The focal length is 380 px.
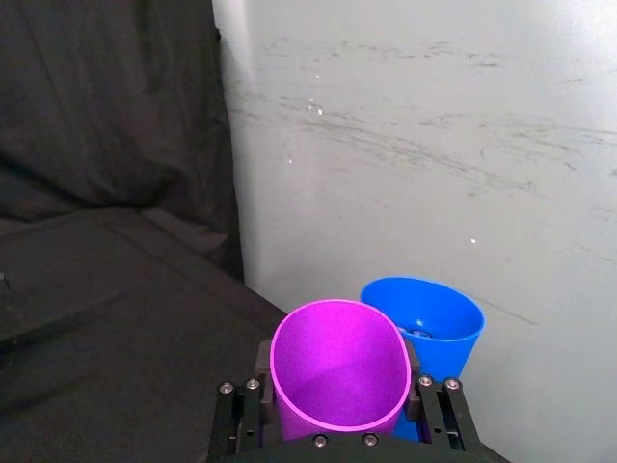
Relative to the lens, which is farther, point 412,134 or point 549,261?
point 412,134

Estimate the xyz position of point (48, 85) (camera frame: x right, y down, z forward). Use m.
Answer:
(-0.405, -0.229, 0.587)

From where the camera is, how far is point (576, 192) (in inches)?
17.27

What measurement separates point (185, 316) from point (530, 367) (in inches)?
19.40

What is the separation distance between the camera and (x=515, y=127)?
0.465 metres

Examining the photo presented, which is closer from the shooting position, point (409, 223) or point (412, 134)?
point (412, 134)

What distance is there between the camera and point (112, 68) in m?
0.611

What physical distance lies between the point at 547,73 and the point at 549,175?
0.116 meters

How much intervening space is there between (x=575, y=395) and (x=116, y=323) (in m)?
0.611

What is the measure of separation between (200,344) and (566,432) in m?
0.535

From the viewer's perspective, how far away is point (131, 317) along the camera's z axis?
0.460 meters

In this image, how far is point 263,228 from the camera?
966 millimetres

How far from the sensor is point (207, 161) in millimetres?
747

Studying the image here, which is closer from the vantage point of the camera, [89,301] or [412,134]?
[89,301]

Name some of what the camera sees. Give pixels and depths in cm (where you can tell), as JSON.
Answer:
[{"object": "blue cup", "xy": [434, 323]}, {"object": "purple cup", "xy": [337, 377], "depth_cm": 17.5}]

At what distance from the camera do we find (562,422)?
21.44 inches

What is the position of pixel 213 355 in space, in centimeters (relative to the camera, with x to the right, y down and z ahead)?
(-10.2, 13.3, 40.8)

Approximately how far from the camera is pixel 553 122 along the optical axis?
432mm
